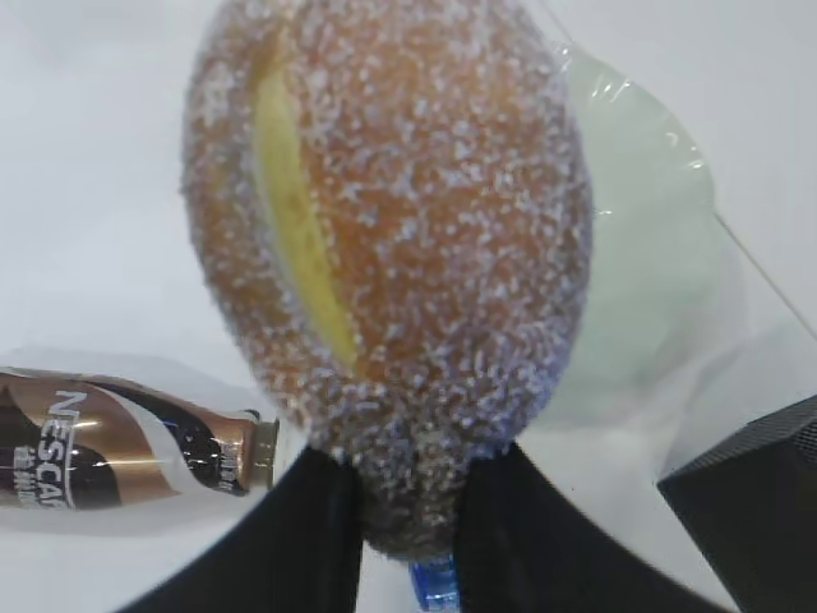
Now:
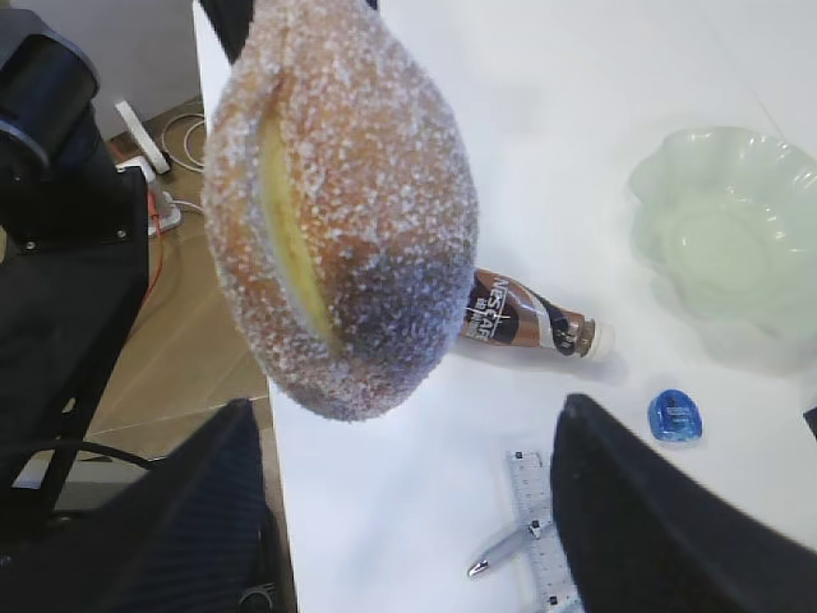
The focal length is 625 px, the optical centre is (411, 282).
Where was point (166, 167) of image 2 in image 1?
out of view
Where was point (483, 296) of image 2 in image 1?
[27, 442]
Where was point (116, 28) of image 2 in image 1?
out of view
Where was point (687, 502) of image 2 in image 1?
on the gripper
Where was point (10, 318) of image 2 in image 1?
out of view
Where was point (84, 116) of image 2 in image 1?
out of view
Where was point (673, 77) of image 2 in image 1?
out of view
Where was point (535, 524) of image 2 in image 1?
out of view
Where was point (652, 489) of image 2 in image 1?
on the gripper
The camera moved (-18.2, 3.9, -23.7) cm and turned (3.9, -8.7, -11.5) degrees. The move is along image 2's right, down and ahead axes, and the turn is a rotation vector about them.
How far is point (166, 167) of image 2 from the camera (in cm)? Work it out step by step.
In image 1: out of view, so can't triangulate
Depth ≈ 161.7 cm
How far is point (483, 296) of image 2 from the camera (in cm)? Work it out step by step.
In image 1: (27, 442)
Lens distortion: small
Corrected for the turn = (27, 442) rotated by (-3.9, 8.7, 11.5) degrees = (117, 407)
Shift in x = 117 − 483 = -366 px
Pixels from centre = 117 − 411 = -294 px
Depth = (focal length × move right − pixels from centre × move ahead) / shift = (625 × (-18.2) − (-294) × (-23.7)) / (-366) = (-11375 − 6967.8) / (-366) = -18342.8 / (-366) = 50.1 cm
